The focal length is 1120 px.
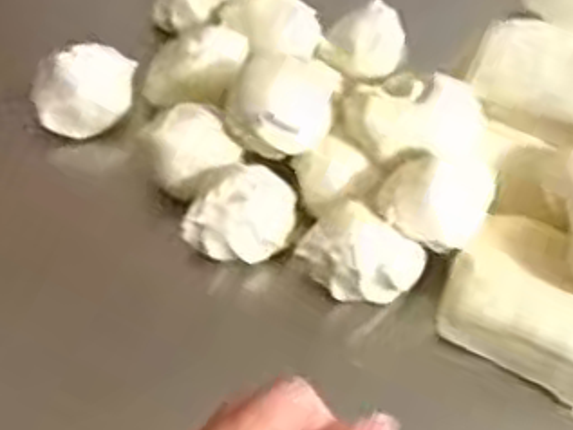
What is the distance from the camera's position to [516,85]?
647mm

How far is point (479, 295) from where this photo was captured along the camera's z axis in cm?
60.8

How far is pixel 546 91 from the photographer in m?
0.631

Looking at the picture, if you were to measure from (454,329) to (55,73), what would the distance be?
28.5cm

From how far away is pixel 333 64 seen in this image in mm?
724

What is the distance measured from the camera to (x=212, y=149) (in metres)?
0.661

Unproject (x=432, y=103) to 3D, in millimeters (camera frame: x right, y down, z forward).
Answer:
(85, -64, 647)

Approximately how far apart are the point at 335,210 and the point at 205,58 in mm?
130

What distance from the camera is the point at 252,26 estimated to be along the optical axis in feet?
2.362

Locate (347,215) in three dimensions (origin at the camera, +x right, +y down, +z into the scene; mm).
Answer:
(35, 1, 633)

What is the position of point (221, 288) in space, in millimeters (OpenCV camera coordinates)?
(-38, 43, 663)

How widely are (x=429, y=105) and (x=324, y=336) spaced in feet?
0.484

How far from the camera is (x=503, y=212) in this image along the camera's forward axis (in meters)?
0.622

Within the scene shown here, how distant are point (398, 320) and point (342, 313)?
3.3cm

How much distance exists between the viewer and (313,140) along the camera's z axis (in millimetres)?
654

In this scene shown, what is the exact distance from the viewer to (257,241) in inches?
24.97
